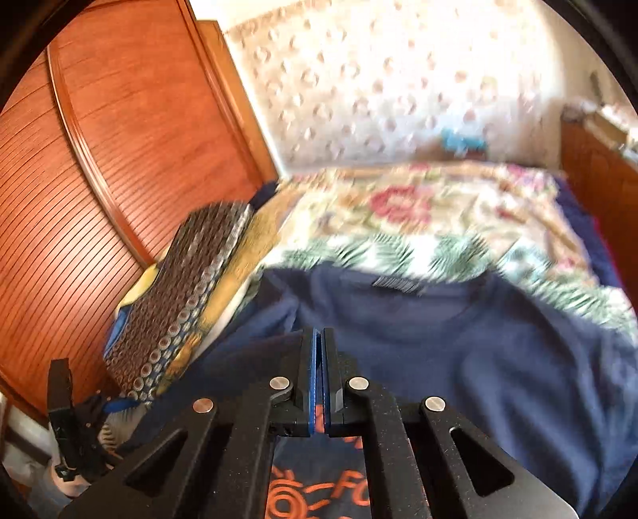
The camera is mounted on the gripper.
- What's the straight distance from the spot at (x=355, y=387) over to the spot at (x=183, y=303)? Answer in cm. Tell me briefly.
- approx 27.9 cm
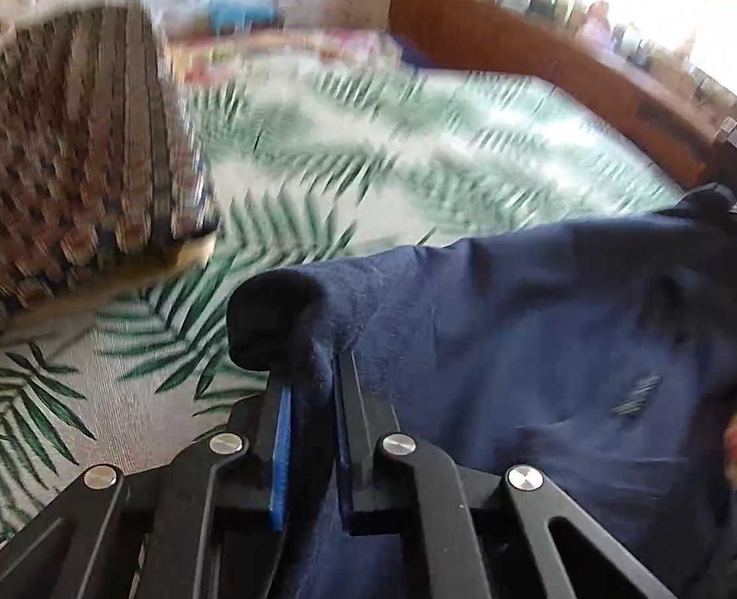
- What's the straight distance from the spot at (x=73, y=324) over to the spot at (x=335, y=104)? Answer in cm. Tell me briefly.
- approx 28.0 cm
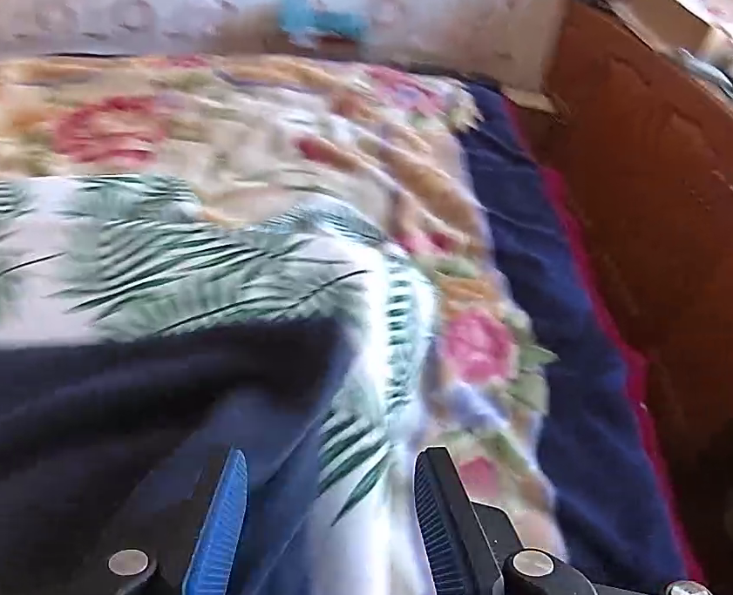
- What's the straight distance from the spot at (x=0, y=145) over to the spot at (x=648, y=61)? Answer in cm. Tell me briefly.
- approx 156.6 cm
